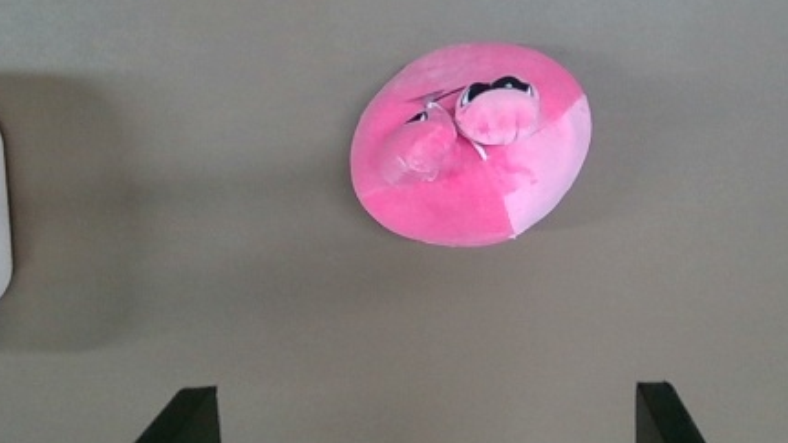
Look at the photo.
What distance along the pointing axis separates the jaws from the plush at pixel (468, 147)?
308mm more.
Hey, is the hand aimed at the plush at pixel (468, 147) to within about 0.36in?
no
